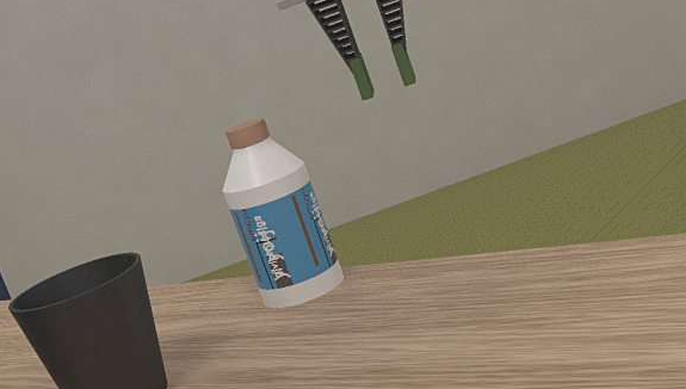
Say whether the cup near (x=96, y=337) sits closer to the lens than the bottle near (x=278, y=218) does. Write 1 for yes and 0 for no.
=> 1
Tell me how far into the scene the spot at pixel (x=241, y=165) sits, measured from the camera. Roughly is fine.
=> 824 millimeters.
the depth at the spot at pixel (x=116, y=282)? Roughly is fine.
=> 709 millimeters.
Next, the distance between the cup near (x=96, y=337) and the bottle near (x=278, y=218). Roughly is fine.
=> 171 millimeters.
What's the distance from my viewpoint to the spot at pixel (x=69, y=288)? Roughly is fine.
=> 778 millimeters.
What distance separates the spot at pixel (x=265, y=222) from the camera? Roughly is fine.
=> 820 millimeters.
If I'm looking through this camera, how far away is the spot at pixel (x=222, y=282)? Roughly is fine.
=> 960 millimeters.
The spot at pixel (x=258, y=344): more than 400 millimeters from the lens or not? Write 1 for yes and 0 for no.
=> 1
